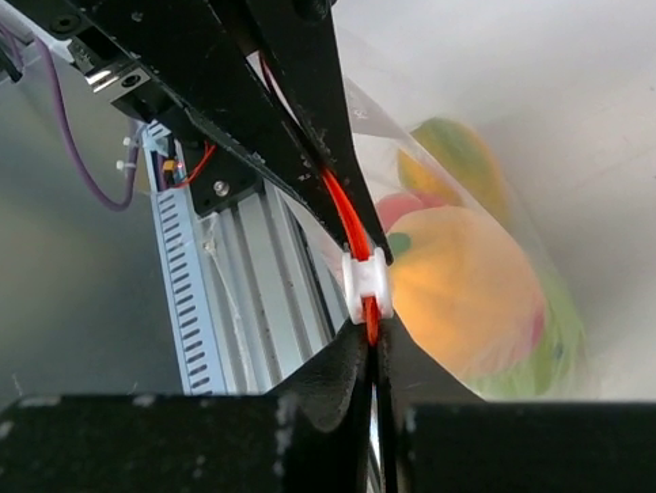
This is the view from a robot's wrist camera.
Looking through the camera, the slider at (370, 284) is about 135 mm away.
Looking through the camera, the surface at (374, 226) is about 158 mm away.
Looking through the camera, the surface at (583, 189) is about 357 mm away.
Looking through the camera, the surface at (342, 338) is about 116 mm away.
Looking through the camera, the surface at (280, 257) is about 455 mm away.
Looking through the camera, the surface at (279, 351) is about 420 mm away.
